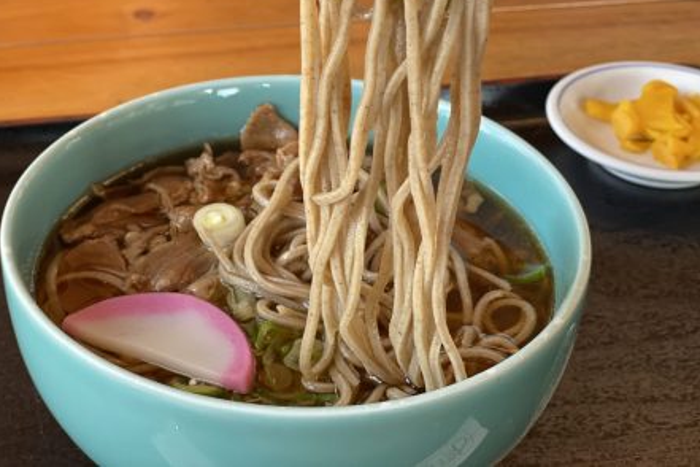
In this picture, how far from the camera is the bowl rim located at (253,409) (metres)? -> around 0.455 metres
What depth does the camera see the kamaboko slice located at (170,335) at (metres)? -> around 0.515 metres
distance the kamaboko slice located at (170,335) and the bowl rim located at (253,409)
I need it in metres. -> around 0.065 metres
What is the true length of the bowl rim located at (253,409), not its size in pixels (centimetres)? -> around 15.9 centimetres
